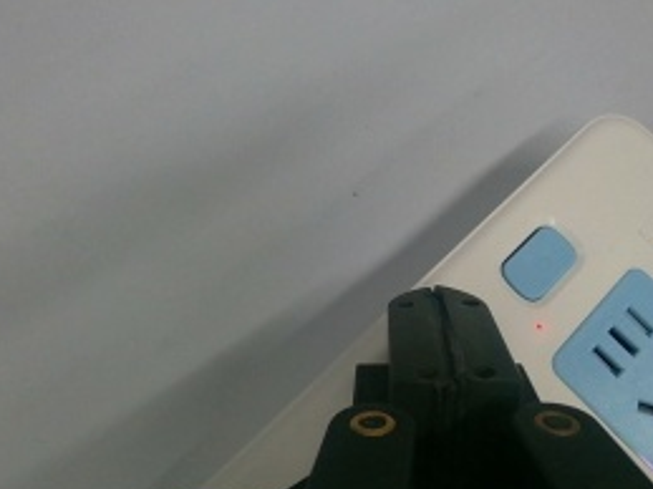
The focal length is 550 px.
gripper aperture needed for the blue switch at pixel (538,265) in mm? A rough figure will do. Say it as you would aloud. Twelve millimetres.
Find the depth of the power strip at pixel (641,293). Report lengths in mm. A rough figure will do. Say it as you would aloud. One hundred twenty-eight millimetres.
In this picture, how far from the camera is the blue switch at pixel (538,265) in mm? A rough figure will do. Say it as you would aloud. One hundred twenty-six millimetres.
